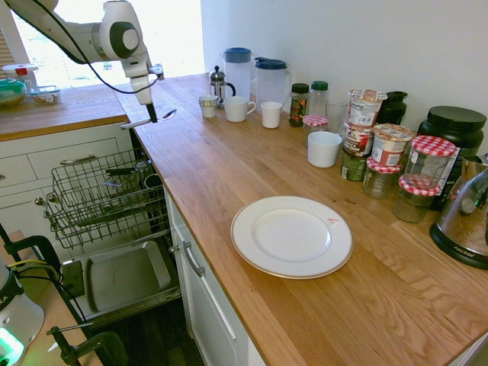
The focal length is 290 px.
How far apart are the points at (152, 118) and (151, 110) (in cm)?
3.0
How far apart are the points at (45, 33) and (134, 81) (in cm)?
22.1
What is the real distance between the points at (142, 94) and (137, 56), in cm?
10.9
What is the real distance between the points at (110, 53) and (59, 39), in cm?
11.4
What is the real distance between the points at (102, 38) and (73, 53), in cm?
9.8
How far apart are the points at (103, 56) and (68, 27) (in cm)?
9.9
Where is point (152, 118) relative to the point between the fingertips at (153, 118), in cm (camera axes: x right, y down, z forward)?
0.1, 0.2, -1.1
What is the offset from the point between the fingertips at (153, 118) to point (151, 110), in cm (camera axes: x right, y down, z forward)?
0.3, -1.8, -3.3
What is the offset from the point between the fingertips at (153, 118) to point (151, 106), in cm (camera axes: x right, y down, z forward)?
0.7, -3.0, -4.5
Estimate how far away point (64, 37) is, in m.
0.708
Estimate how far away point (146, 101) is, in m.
0.857
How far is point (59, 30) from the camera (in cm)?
68.6
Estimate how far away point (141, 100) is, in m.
0.852
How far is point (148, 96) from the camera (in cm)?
85.1
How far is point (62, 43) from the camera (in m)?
0.714
